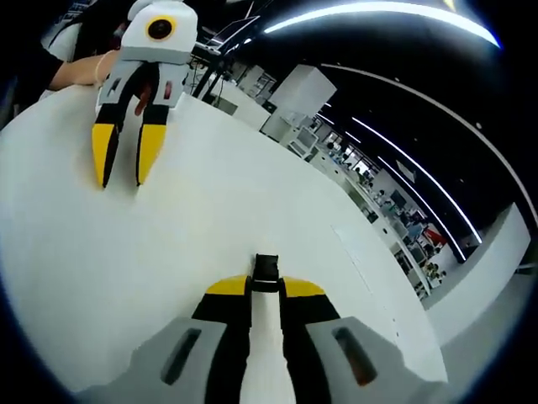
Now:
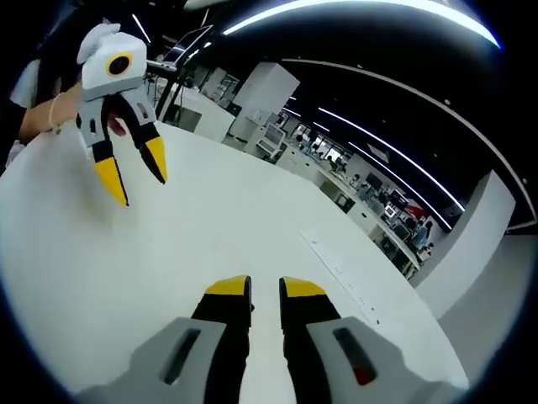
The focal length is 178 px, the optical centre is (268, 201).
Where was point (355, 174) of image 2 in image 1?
[380, 190]
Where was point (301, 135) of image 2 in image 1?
[332, 143]
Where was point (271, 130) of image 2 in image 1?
[305, 132]
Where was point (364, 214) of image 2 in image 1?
[385, 230]
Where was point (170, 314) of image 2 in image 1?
[182, 285]
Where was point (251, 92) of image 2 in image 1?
[288, 93]
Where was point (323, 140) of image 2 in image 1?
[353, 151]
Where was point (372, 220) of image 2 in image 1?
[392, 238]
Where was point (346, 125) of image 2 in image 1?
[378, 139]
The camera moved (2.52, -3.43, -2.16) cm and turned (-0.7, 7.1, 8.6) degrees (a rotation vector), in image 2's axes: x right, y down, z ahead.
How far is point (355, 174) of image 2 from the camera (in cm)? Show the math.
Match in image 1: (380, 190)
Lens distortion: too large to triangulate
Estimated depth: about 468.9 cm
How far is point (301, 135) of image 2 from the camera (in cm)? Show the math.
Match in image 1: (332, 143)
Lens distortion: too large to triangulate
Estimated depth: about 508.0 cm
